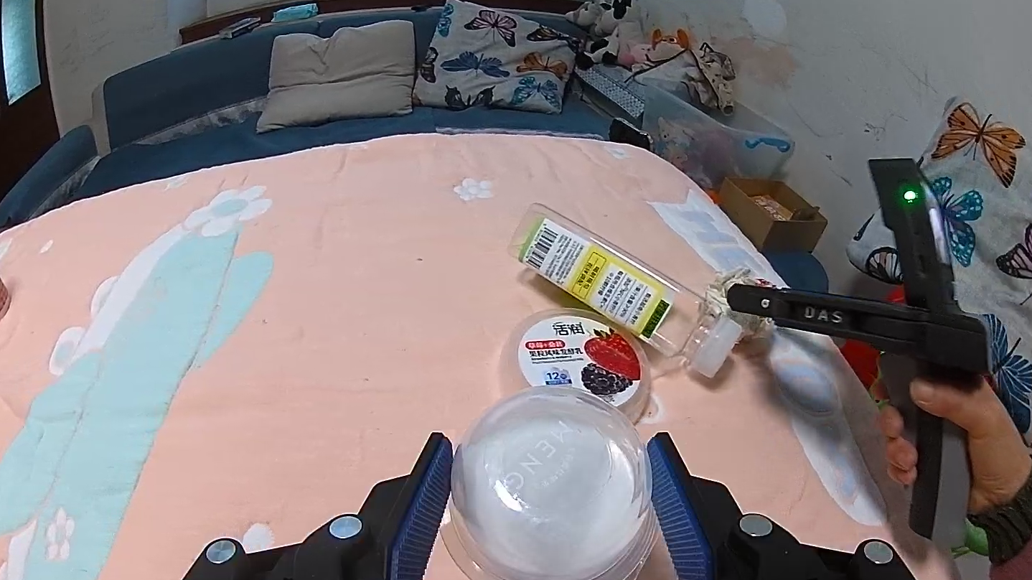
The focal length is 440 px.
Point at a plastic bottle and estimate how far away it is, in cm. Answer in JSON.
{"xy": [569, 255], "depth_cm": 28.6}
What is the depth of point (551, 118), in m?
1.484
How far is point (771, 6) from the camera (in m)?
0.970
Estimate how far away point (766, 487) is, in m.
0.234
